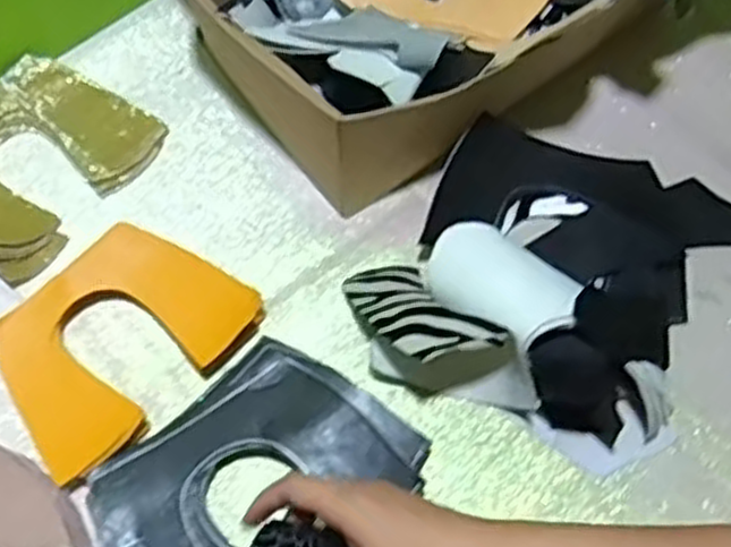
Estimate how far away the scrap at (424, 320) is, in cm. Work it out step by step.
Edges: (342, 283), (510, 340)
True span: about 11.2 cm
Span in the image = sqrt((510 - 342)^2 + (340 - 283)^2) = 177 px
Focal length: about 880 px
Distance = focal length * true span / span in the image = 880 * 11.2 / 177 = 55.7 cm
